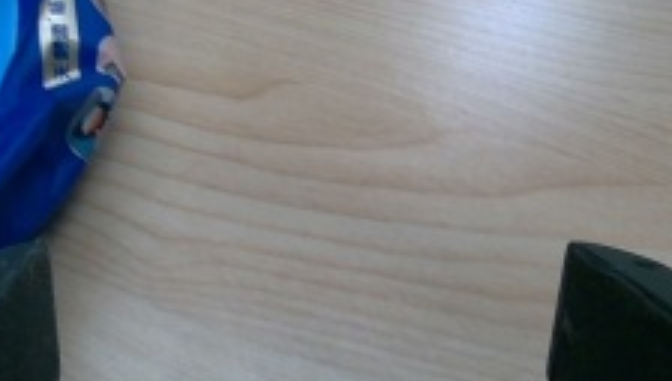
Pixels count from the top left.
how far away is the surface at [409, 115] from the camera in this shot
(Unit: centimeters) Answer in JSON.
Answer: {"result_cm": 20.4}
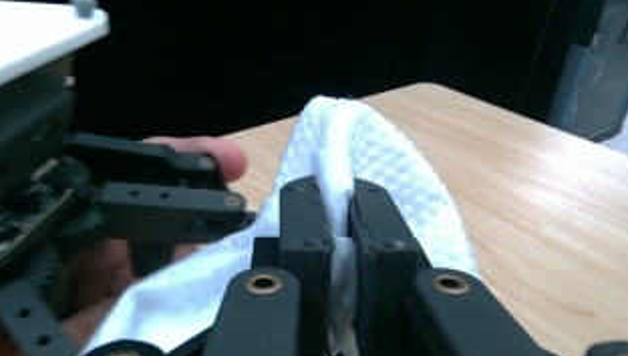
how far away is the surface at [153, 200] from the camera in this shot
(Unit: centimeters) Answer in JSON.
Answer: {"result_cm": 14.7}
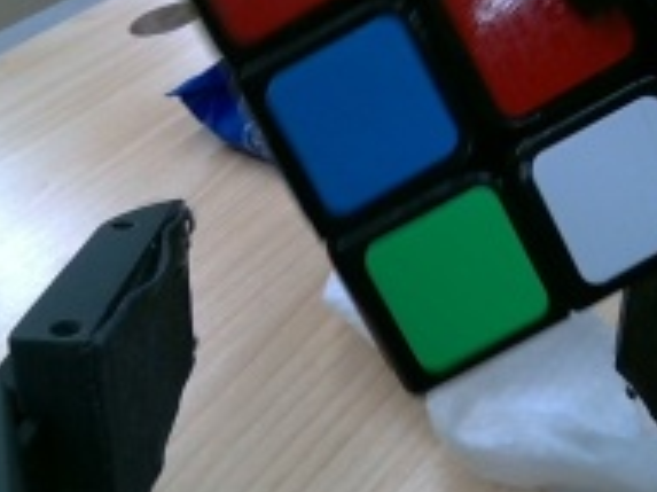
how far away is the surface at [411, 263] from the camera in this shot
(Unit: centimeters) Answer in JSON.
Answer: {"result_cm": 8.0}
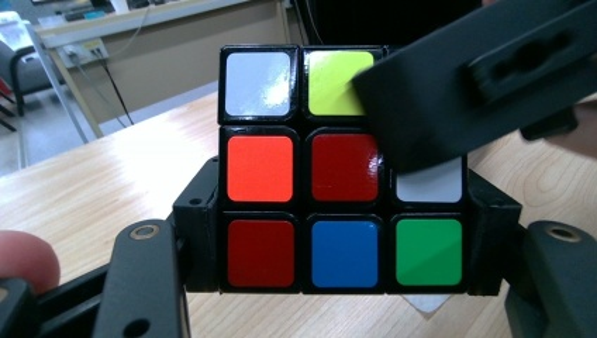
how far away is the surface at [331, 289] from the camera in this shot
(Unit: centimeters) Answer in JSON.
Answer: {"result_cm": 7.7}
